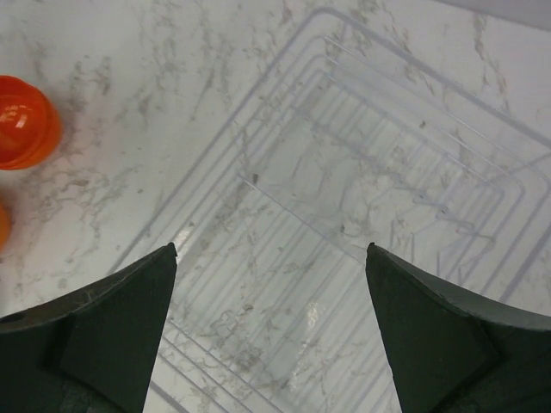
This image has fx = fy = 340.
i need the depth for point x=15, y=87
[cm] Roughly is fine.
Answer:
41 cm.
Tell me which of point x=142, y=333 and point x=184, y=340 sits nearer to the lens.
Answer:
Point x=142, y=333.
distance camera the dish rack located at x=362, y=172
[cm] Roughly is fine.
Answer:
43 cm.
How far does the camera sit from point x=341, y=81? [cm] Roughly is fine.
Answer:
45 cm.
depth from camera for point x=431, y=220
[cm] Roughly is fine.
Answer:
42 cm.
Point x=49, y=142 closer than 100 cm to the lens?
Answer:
Yes.
